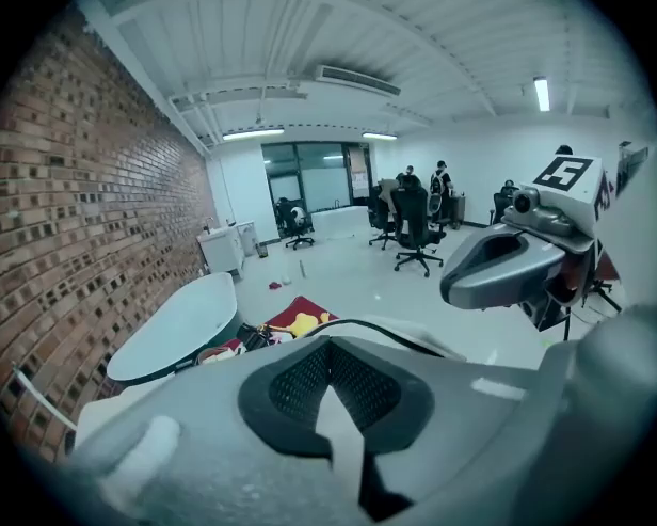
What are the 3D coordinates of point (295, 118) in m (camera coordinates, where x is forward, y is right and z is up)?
(3.000, -0.781, 3.441)

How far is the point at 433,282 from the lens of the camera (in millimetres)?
1691

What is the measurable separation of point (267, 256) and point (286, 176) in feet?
7.853

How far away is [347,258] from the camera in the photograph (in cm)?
269.9

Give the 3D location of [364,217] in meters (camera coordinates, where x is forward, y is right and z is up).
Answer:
(4.066, 0.940, 1.204)

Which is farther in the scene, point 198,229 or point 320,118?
point 320,118

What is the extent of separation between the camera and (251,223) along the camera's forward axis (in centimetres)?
355.9

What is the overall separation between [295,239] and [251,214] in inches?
52.84

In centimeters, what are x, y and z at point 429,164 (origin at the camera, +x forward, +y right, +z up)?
(374.1, 292.2, 281.8)

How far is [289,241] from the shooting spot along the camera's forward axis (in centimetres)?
399.9

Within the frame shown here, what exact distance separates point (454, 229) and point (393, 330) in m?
4.274

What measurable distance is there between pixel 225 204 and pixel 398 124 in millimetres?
5113

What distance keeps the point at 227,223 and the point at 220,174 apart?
123.4 cm

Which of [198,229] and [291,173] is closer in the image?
[198,229]

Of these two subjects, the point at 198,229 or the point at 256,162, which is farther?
the point at 256,162

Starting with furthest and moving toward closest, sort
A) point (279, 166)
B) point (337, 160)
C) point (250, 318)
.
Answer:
1. point (337, 160)
2. point (279, 166)
3. point (250, 318)

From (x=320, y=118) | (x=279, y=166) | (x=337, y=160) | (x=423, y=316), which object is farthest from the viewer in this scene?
(x=337, y=160)

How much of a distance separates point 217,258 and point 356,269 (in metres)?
2.154

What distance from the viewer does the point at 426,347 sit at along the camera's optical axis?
0.699ft

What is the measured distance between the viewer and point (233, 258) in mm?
2350

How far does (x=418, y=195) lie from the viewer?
1.504 meters

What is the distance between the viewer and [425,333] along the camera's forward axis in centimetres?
24.7

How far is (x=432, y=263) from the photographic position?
2082mm
